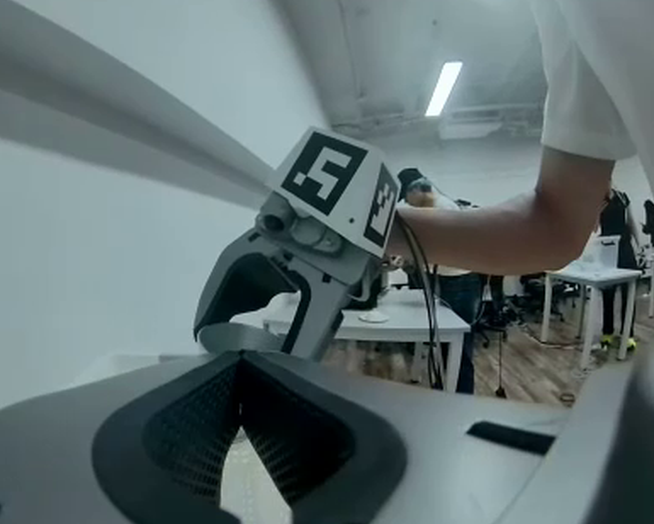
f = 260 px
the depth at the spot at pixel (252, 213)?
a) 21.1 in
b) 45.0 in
b
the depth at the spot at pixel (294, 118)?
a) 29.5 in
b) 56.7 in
b
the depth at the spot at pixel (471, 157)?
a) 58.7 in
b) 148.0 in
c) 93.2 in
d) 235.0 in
b
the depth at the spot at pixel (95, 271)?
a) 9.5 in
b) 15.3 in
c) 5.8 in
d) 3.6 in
b
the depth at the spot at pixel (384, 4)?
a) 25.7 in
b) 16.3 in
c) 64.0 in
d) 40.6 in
c
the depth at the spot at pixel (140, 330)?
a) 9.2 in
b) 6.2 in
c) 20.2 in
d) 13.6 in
c
